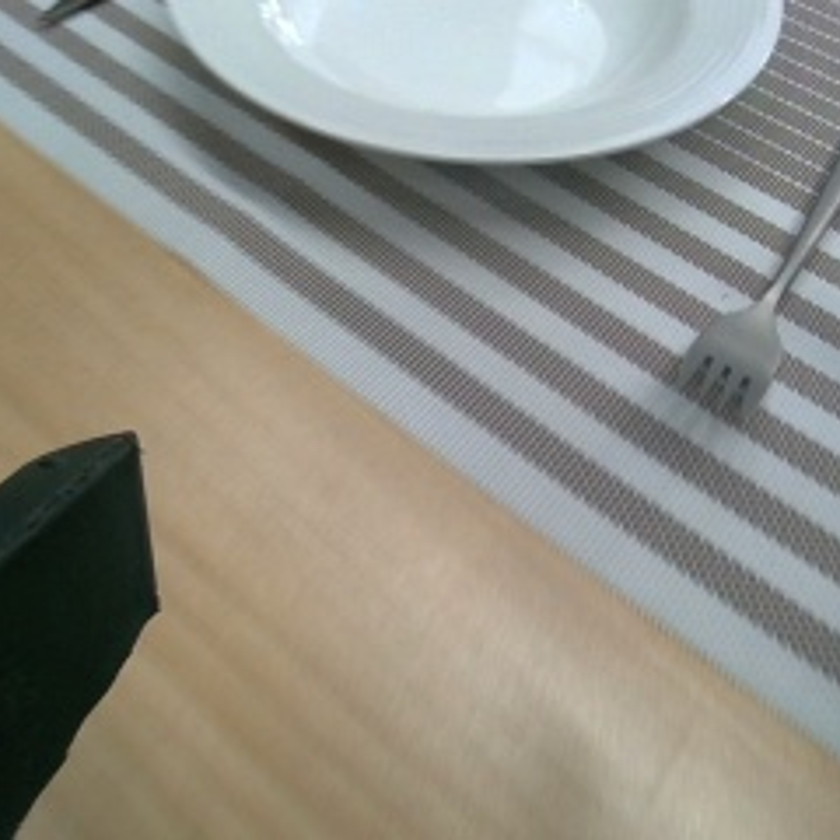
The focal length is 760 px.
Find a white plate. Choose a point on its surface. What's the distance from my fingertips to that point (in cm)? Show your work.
Where the fingertips would meet: pixel (492, 463), depth: about 11.2 cm
White plate: pixel (446, 78), depth: about 27.2 cm
Forward = object depth - fingertip depth = 27.2 - 11.2 = 16.0 cm
Right of the fingertips: about -0.4 cm
Down from the fingertips: about -12.9 cm
Distance = sqrt(forward^2 + right^2 + down^2) = sqrt(16.0^2 + (-0.4)^2 + (-12.9)^2) = 20.6 cm
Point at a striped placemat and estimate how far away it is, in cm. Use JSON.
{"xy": [502, 292], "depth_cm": 23.1}
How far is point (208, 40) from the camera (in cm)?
23.5
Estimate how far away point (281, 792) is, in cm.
16.0
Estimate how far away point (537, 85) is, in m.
0.272
